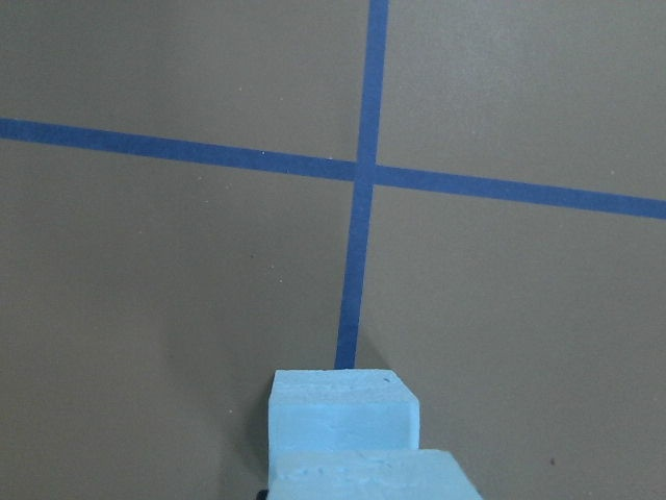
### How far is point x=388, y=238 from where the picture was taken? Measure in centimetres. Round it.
25

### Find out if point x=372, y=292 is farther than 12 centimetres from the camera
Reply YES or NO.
YES.

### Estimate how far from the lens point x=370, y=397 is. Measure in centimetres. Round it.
19

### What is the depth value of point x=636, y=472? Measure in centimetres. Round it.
25

